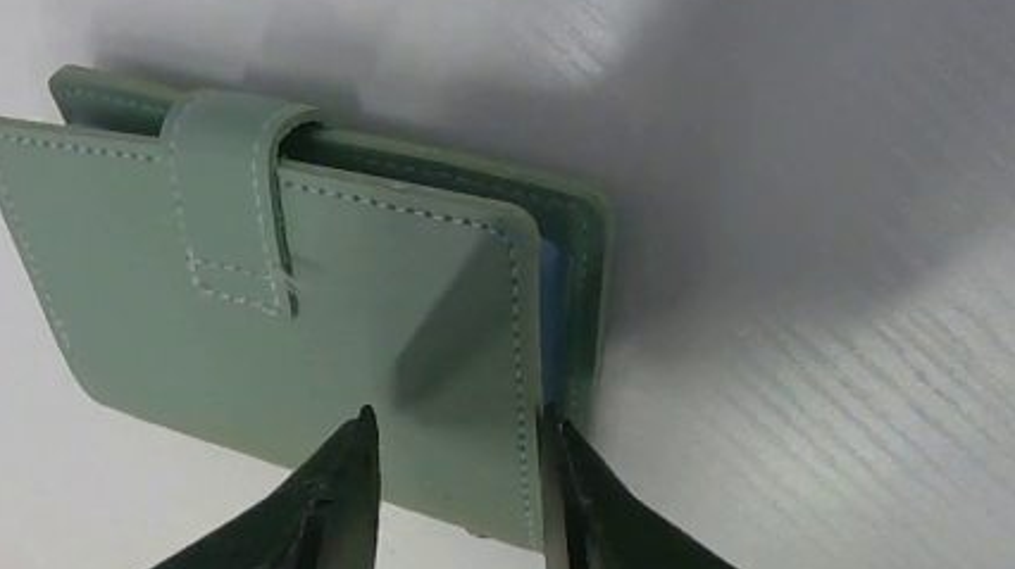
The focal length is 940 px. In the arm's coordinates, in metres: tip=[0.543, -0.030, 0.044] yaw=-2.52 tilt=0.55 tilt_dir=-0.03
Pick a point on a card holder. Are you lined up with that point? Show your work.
Card holder: at (248, 267)
Going straight down, the gripper lands at: (471, 422)
Offset right in the picture ≈ -0.037 m
Offset up in the picture ≈ 0.023 m
Picture right, in the arm's axes = (cos(yaw), sin(yaw)) = (cos(-2.52), sin(-2.52)) = (-0.813, -0.582)
Picture up, in the arm's axes = (-sin(yaw), cos(yaw)) = (0.582, -0.813)
Move = offset right · picture right + offset up · picture up = -0.037 · (-0.813, -0.582) + 0.023 · (0.582, -0.813) = (0.043, 0.003) m
Goal = tip + move = (0.543, -0.030) + (0.043, 0.003) = (0.586, -0.027) m
Distance to move = √(0.043² + 0.003²) = 0.043 m
Lined up (within 0.02 m)? 0.043 ≥ 0.02, so no
